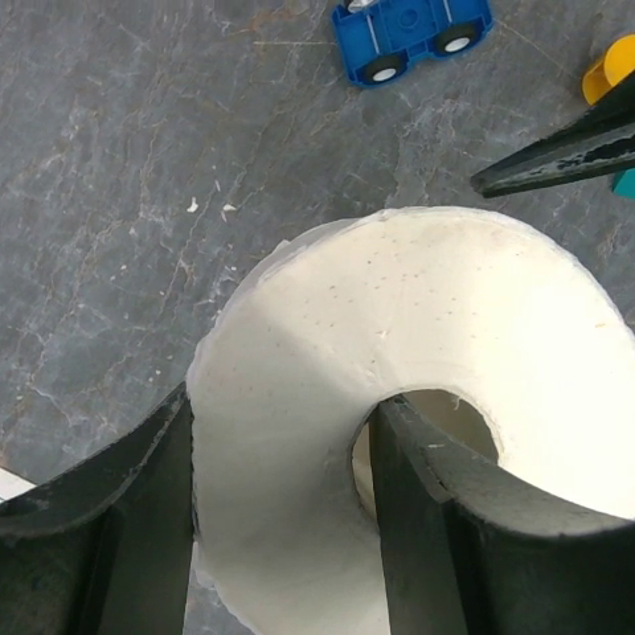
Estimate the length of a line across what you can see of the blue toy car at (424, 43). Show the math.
Actual size ≈ 8.9 cm
Endpoints: (338, 43), (476, 43)
Size in pixels = 476 - 338 = 138 px
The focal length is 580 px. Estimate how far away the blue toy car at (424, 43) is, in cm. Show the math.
Distance = focal length · actual size / size in pixels = 580 · 8.9 / 138 = 37.4 cm
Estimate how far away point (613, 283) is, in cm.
38.7
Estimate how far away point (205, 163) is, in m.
0.400
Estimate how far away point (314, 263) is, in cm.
11.9
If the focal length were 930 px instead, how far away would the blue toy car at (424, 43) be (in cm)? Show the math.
Distance = focal length · actual size / size in pixels = 930 · 8.9 / 138 = 60.0 cm
